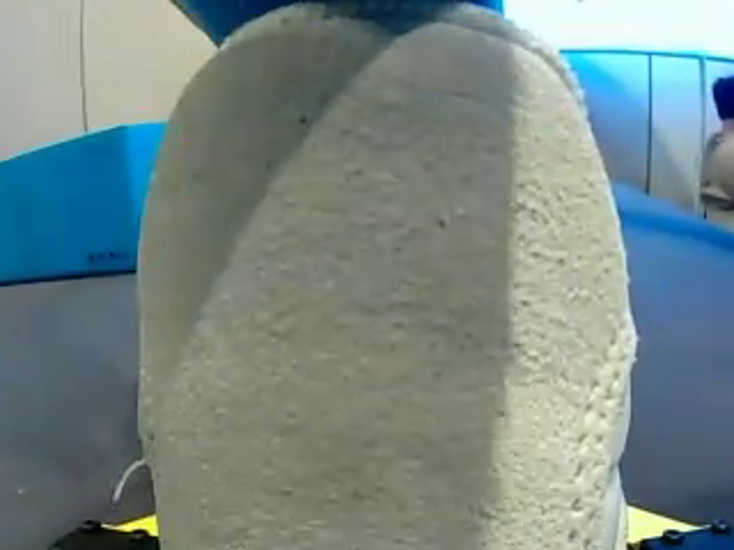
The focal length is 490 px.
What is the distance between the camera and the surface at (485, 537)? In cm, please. About 4.4 cm.
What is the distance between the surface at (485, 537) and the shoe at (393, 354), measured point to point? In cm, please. I get 2.2 cm.
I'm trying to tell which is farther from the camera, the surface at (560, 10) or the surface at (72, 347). I'd go with the surface at (560, 10).
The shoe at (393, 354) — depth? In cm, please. Its depth is about 4.7 cm.
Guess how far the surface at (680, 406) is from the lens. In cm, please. It's 17.3 cm away.
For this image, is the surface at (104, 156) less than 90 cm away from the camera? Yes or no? Yes.
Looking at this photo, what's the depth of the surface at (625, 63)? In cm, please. The depth is 180.7 cm.
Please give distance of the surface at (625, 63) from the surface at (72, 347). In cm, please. roughly 226.6 cm
